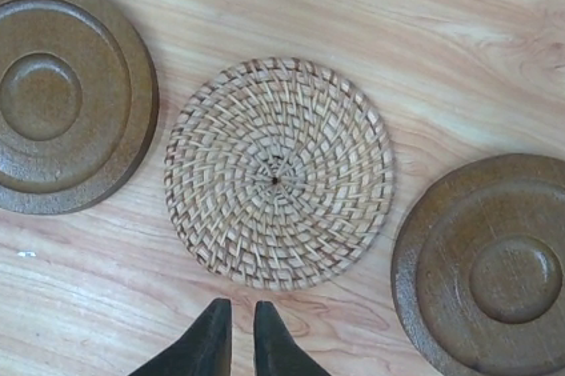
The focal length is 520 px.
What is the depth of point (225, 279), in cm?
25.0
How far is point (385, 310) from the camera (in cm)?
24.5
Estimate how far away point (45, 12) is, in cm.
23.8
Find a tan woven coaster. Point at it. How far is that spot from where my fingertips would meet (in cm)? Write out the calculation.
Where the fingertips would meet: pixel (241, 314), depth ≈ 14.9 cm
Tan woven coaster: pixel (277, 172), depth ≈ 23.9 cm
Forward = object depth − fingertip depth = 23.9 − 14.9 = 9.0 cm
Right of the fingertips ≈ 1.3 cm
Down from the fingertips ≈ -5.3 cm
Total distance = √(forward² + right² + down²) = √(9.0² + 1.3² + (-5.3)²) = 10.5 cm
